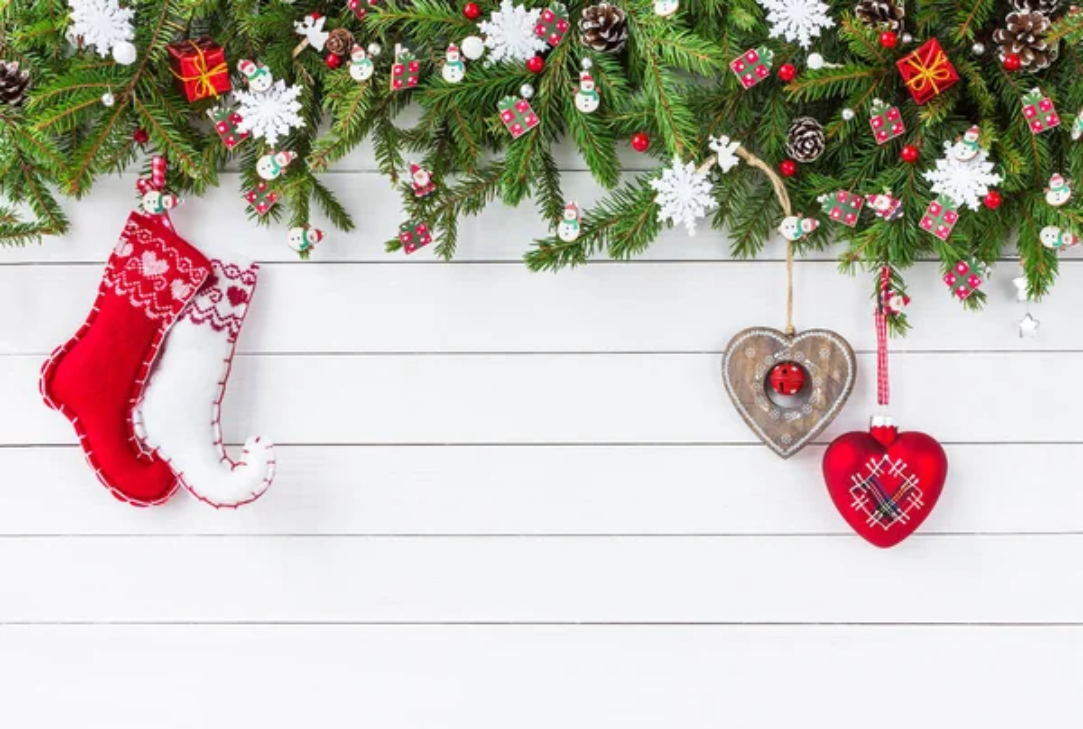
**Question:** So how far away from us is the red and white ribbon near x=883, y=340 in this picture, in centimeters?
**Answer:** I'd say 101 centimeters.

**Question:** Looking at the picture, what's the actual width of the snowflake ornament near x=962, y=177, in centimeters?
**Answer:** About 5 centimeters.

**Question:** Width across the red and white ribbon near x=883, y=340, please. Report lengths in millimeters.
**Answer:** 7 millimeters, roughly.

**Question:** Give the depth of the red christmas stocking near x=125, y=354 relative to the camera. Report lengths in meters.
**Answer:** That's 0.99 meters.

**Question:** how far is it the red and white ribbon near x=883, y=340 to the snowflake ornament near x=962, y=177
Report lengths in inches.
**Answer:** About 5 inches, straight-line.

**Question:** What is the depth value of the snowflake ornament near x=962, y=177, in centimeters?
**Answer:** I'd estimate 94 centimeters.

